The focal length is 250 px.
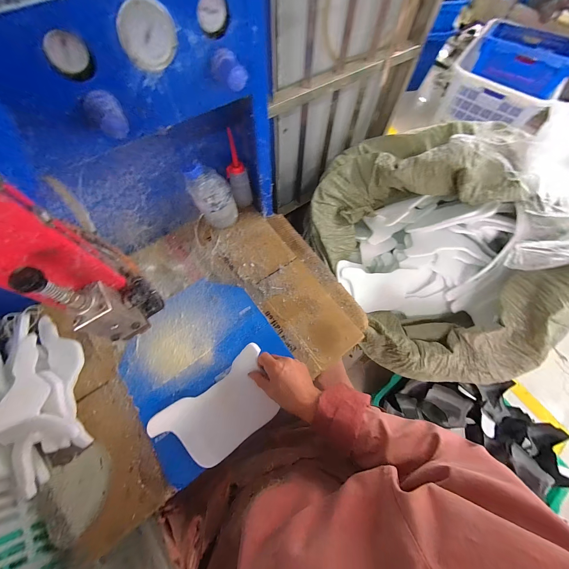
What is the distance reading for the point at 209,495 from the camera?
1.559 feet

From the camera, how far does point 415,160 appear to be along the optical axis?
2.110 feet

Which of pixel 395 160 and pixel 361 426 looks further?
pixel 395 160

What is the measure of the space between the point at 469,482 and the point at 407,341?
1.363 ft

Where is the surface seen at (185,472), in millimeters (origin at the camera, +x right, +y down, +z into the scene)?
(-172, 327, 432)

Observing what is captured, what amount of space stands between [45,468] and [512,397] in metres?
1.53

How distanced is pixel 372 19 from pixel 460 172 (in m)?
0.40

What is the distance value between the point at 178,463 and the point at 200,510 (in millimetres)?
126

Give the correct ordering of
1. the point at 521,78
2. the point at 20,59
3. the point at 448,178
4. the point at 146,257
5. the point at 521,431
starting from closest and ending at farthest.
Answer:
the point at 20,59 < the point at 146,257 < the point at 448,178 < the point at 521,431 < the point at 521,78

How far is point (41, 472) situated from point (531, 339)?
1.02 meters

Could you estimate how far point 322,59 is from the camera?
565mm

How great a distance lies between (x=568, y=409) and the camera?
1.05 m

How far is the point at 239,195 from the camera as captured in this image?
633mm

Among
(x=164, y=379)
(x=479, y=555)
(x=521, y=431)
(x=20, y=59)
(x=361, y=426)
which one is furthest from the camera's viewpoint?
(x=521, y=431)

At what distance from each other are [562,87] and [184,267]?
6.954ft

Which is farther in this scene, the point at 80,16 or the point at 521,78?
the point at 521,78

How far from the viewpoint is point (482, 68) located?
137.9 centimetres

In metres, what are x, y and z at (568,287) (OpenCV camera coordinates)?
(0.633, 0.007, 0.553)

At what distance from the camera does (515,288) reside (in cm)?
61.7

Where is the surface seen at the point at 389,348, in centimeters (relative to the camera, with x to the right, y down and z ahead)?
(27.3, 16.6, 64.7)

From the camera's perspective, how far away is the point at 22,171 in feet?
0.89

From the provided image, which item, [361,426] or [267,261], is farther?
[267,261]

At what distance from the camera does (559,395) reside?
3.501 feet
